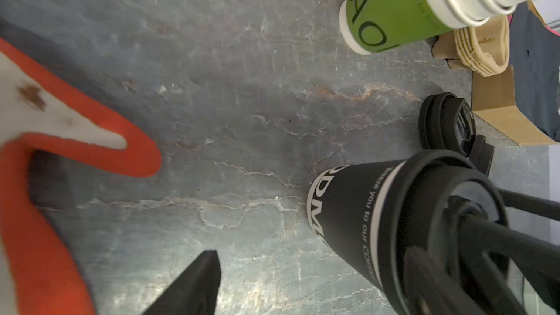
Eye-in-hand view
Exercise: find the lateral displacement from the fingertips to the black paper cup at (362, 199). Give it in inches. right 1.3
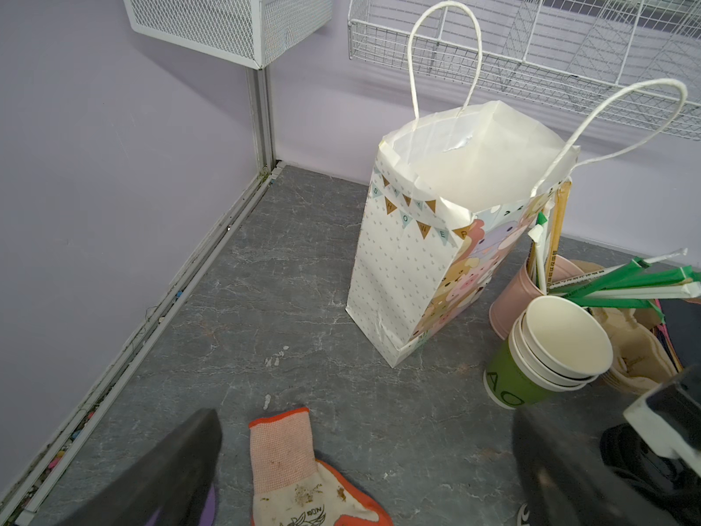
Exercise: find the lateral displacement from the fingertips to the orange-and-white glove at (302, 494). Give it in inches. left 2.2
